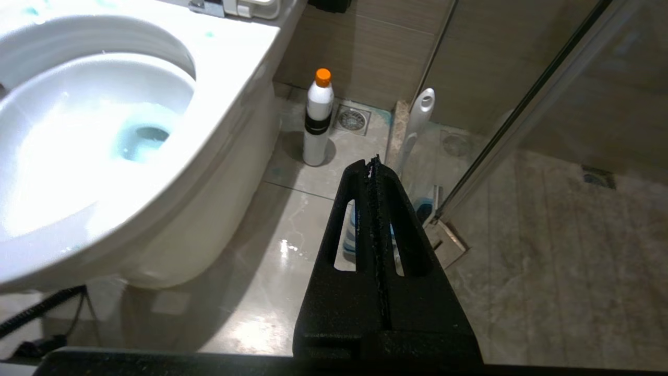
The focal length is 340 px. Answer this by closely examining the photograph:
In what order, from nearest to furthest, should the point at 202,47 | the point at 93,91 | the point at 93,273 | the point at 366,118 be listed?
the point at 93,273, the point at 202,47, the point at 93,91, the point at 366,118

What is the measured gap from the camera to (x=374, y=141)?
0.976 metres

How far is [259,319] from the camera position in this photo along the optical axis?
68.5 cm

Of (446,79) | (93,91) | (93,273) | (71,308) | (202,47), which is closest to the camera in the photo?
(93,273)

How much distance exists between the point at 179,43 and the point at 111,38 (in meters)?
0.126

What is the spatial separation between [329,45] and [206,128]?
60.4cm

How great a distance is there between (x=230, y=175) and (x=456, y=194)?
18.07 inches

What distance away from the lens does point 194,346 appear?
0.646 meters

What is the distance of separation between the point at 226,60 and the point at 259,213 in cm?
41.2

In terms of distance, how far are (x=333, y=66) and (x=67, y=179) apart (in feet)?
2.274

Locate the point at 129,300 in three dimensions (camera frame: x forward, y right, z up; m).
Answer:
(0.674, -0.421, -0.228)

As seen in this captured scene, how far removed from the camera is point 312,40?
906 millimetres

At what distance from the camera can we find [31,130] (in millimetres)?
494

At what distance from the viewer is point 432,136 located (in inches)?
39.17

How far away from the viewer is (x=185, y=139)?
1.297 feet

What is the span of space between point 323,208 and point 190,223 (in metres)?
0.333

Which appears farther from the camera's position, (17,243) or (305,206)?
(305,206)

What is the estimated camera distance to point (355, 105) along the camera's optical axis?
1.040 meters

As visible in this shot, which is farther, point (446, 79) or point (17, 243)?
point (446, 79)

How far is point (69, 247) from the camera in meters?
0.307

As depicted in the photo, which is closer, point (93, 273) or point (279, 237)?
point (93, 273)

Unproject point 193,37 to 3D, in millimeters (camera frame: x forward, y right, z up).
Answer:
(491, -210, 223)

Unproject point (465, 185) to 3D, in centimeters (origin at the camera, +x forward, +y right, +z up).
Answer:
(37.9, 14.6, 0.3)
